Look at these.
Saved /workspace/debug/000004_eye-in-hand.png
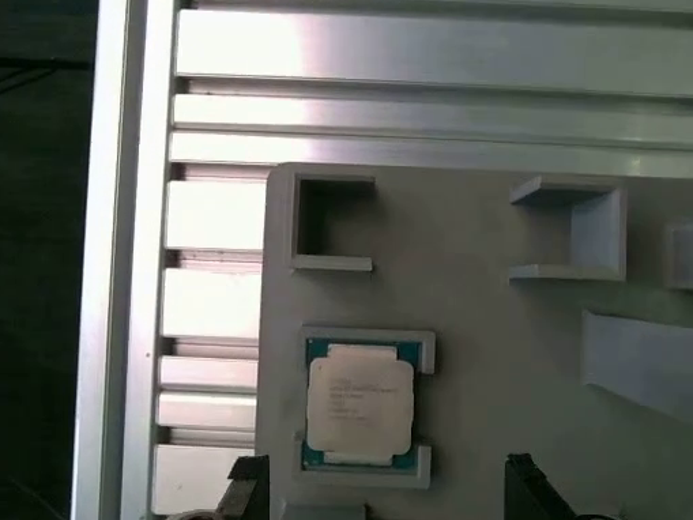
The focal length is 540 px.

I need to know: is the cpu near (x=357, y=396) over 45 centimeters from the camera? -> No
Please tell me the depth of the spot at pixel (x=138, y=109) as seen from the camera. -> 25.2 centimeters
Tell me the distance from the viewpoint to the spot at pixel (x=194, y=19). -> 24.9 centimeters
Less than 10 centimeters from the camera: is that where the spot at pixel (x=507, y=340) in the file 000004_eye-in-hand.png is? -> No
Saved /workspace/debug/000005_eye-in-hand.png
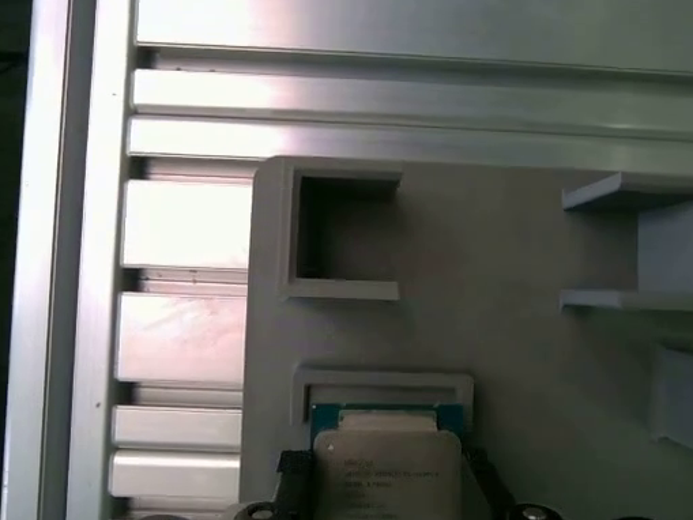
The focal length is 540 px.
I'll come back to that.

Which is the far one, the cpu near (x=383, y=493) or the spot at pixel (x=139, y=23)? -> The spot at pixel (x=139, y=23)
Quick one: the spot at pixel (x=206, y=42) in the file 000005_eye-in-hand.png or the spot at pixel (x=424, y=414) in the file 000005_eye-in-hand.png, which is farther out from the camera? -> The spot at pixel (x=206, y=42) in the file 000005_eye-in-hand.png
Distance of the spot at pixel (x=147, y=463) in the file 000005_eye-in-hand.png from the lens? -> 18.9 centimeters
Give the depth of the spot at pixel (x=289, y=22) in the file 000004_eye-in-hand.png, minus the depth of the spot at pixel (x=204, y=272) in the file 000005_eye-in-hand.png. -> 5.5 centimeters
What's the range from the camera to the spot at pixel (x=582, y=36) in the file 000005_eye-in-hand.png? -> 19.6 centimeters
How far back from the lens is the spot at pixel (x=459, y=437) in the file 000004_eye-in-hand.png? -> 23.4 centimeters
